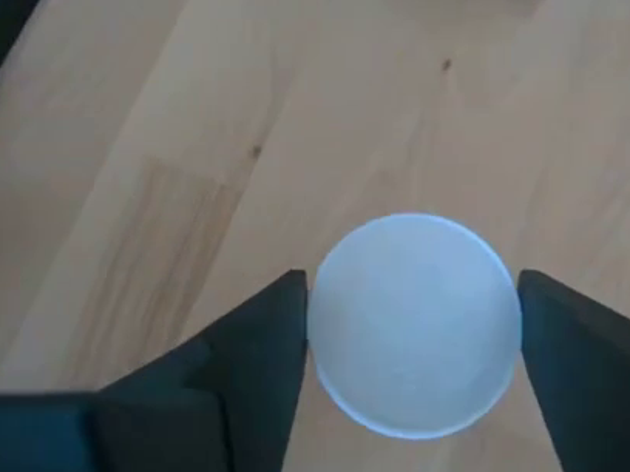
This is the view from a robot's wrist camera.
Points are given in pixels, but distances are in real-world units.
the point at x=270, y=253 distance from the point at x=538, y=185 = 9.1cm
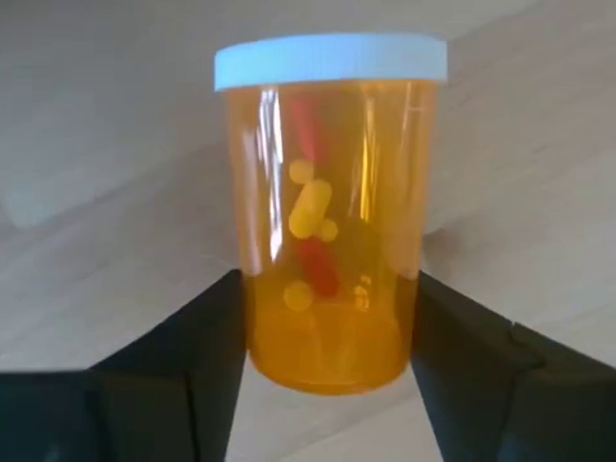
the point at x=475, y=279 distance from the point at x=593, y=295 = 4.1cm
